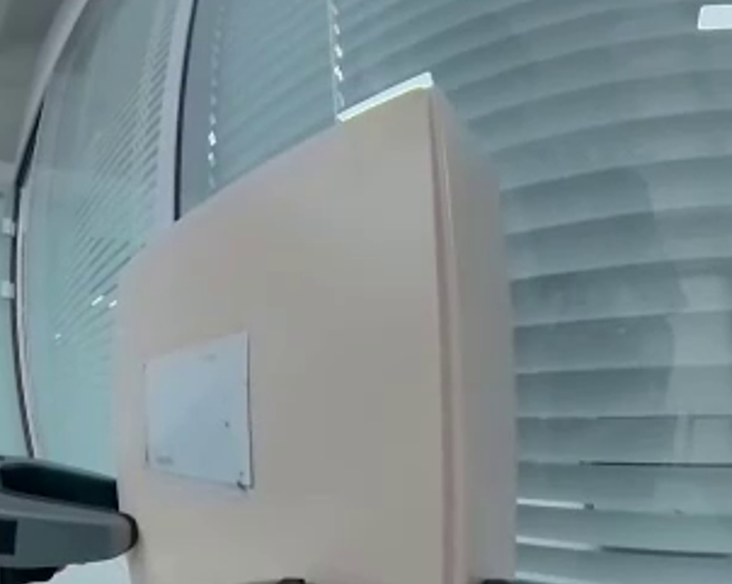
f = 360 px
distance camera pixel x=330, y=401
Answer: 9.5 centimeters
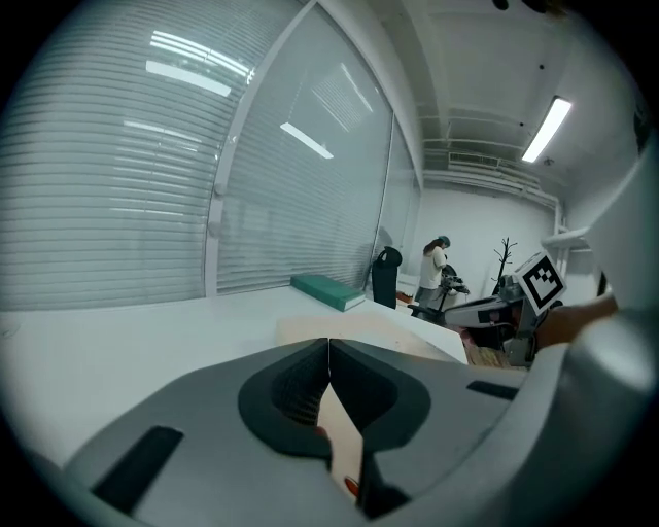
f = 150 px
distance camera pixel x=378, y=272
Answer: 117.3 centimeters
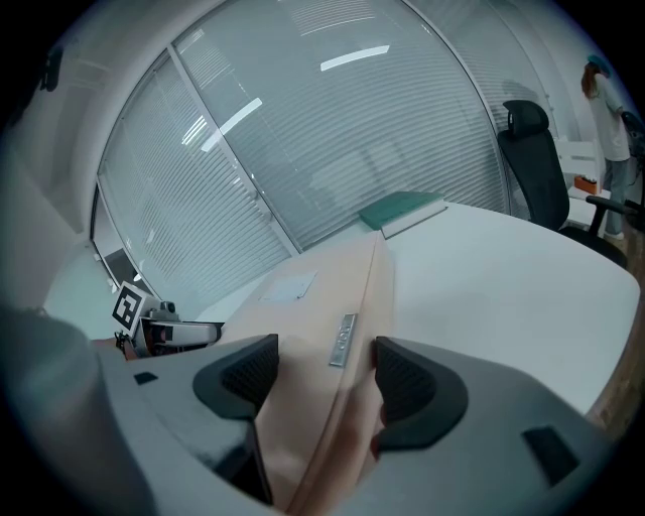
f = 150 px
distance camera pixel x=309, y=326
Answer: 10.8 centimeters
